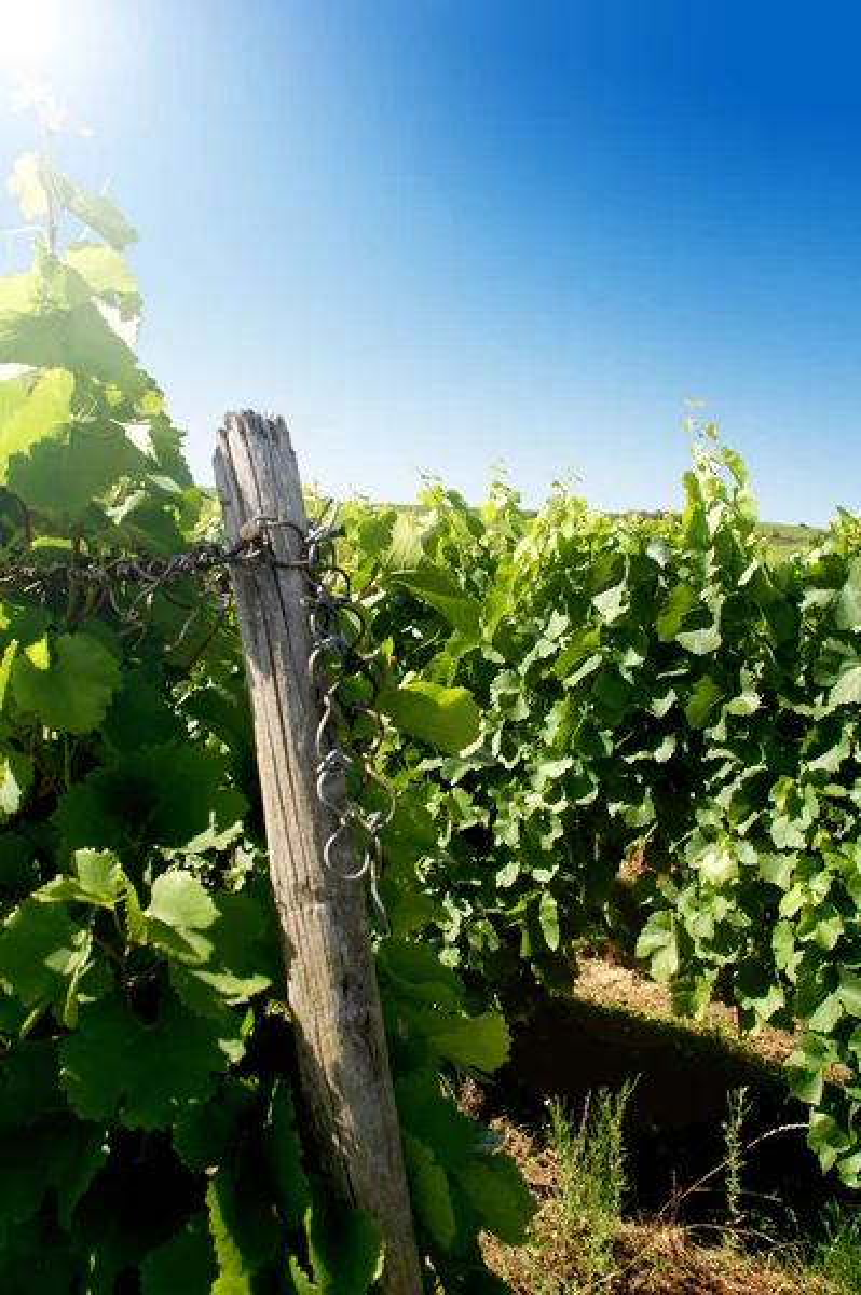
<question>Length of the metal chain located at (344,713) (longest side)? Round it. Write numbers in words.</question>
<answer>Thirty-two centimetres</answer>
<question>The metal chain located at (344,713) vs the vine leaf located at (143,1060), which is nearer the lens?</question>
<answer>The vine leaf</answer>
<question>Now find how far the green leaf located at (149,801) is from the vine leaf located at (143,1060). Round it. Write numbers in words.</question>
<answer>Eighteen centimetres</answer>
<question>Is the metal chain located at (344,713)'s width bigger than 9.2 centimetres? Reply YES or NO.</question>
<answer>NO</answer>
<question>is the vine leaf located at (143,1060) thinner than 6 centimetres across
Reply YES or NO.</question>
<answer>NO</answer>
